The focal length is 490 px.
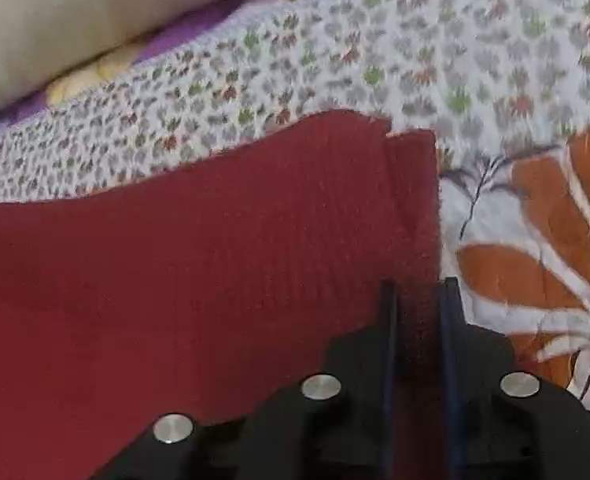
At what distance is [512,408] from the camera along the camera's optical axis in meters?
0.07

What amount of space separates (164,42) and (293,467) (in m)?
0.42

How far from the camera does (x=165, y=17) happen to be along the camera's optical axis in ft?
1.31

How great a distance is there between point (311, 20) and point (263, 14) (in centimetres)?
5.0

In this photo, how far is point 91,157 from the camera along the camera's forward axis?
0.40m

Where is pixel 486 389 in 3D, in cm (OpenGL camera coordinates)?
(3.4, -2.9, -8.2)

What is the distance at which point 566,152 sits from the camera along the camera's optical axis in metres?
0.19

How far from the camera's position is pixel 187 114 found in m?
0.36

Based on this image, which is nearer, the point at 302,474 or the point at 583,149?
the point at 302,474

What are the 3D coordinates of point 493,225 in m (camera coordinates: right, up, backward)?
(0.091, 0.006, -0.210)

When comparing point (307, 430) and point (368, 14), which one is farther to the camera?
point (368, 14)

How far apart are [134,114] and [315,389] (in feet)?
1.17

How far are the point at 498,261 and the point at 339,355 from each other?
130 mm

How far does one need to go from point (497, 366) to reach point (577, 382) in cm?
11.2

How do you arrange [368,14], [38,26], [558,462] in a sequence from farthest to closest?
1. [38,26]
2. [368,14]
3. [558,462]

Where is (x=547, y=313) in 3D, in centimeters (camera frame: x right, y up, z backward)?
(10.4, -3.4, -18.2)

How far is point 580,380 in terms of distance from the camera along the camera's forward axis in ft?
0.54

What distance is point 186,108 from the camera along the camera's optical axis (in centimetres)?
35.9

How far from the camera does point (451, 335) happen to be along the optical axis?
0.10m

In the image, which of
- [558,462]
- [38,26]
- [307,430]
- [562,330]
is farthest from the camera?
[38,26]

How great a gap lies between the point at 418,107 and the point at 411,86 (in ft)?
0.05

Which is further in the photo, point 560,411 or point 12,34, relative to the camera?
point 12,34

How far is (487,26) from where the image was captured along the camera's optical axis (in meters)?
0.24
